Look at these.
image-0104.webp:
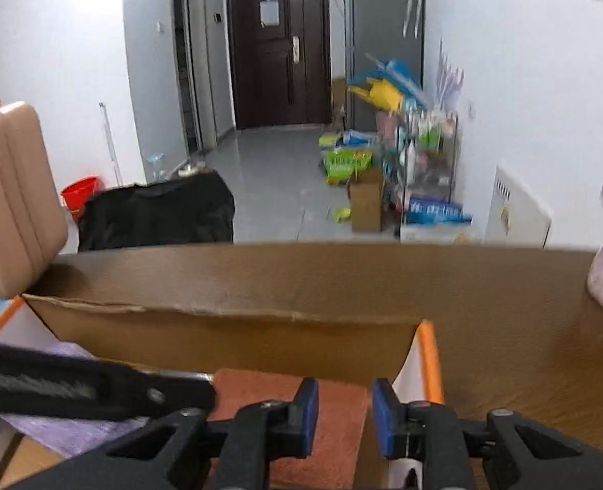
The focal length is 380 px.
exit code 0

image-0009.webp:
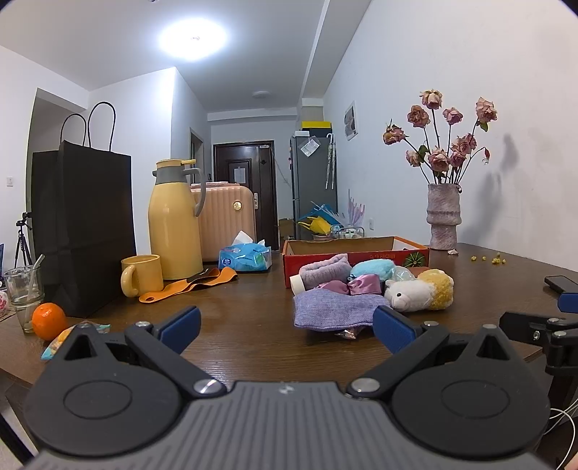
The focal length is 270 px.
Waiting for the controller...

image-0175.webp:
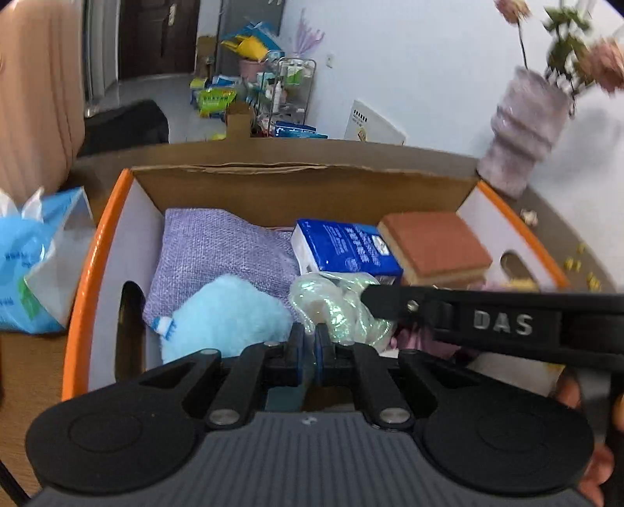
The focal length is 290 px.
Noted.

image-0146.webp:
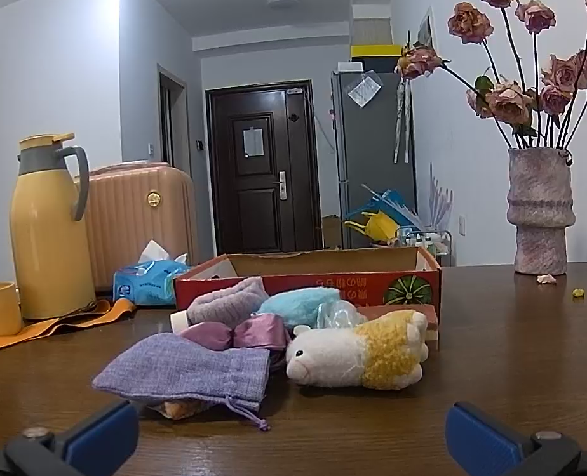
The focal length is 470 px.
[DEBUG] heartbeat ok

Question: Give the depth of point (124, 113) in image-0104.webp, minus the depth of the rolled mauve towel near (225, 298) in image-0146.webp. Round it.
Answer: 1.83 metres

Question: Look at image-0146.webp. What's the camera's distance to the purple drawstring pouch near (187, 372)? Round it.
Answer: 0.36 metres

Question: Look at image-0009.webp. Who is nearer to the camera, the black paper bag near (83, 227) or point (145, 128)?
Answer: the black paper bag near (83, 227)

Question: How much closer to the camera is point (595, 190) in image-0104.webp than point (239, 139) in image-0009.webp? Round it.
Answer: 4.27 metres

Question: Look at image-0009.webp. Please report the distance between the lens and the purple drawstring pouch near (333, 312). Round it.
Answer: 0.34 metres

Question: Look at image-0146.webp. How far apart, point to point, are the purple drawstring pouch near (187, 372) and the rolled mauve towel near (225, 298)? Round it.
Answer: 0.16 metres

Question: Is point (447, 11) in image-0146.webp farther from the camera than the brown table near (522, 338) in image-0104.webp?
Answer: yes

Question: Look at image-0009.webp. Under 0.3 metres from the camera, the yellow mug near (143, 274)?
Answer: no

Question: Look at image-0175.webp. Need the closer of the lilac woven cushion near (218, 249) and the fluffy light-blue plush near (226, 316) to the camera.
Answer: the fluffy light-blue plush

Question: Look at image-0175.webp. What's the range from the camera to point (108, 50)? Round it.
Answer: 2.30 metres

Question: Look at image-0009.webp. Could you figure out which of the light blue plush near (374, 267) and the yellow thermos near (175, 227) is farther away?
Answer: the yellow thermos

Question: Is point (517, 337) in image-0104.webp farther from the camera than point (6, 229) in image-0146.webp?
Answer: no

